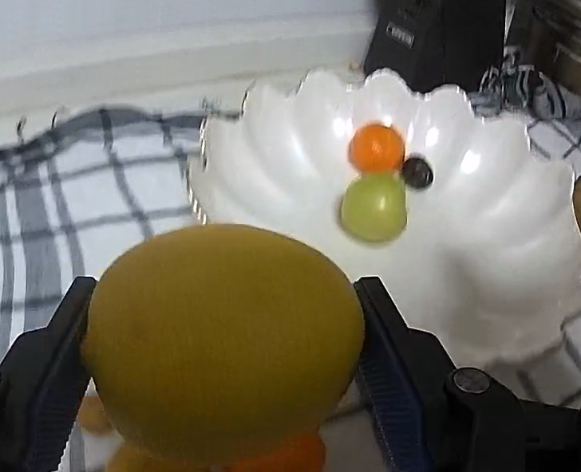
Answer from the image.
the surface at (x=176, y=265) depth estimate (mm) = 92
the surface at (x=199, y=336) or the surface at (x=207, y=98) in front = surface at (x=199, y=336)
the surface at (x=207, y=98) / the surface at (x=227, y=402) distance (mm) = 438
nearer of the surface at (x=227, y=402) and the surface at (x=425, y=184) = surface at (x=227, y=402)
